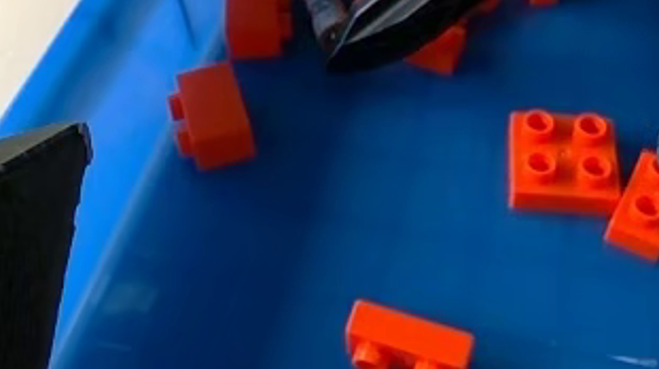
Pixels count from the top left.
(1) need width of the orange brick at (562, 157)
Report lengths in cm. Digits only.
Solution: 2.9
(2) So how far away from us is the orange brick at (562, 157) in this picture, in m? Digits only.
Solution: 0.238
